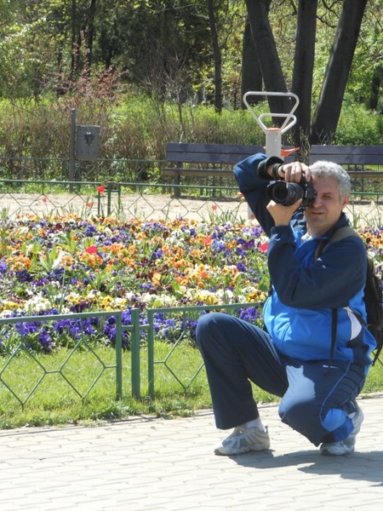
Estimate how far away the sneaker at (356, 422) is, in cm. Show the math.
Opposite edges: (361, 408), (322, 454)
Physical span across the line of sight ≈ 23.2 cm
Apparent span = √((361 − 322)² + (454 − 408)²) = 60 px
Focal length ≈ 2500 px
Depth = focal length × physical span ÷ apparent span = 2500 × 23.2 ÷ 60 = 966.7 cm
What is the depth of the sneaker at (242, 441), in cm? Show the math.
Opposite edges: (214, 449), (270, 440)
Physical span across the line of sight ≈ 21.6 cm
Apparent span = √((270 − 214)² + (449 − 440)²) = 57 px
Depth = focal length × physical span ÷ apparent span = 2500 × 21.6 ÷ 57 = 947.4 cm
